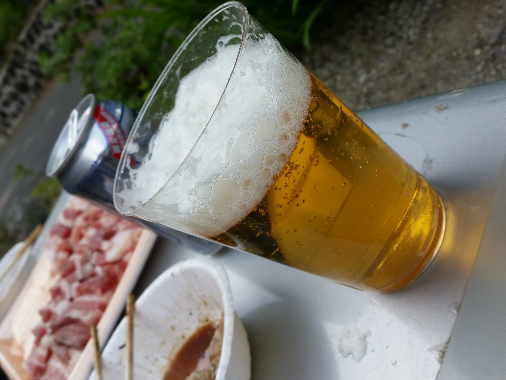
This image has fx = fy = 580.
1. The length of the aluminum beer can at (101, 160) is what? Give it in cm. Just the number.
10.7
2. What's the depth to the can pull tab? Give it in cm. Just the number.
34.6
3. Please work out how wide the aluminum beer can at (101, 160) is. Give it in cm. Just the number.
5.9
4. Tell which is farther away: the aluminum beer can at (101, 160) or the white foam head.
aluminum beer can
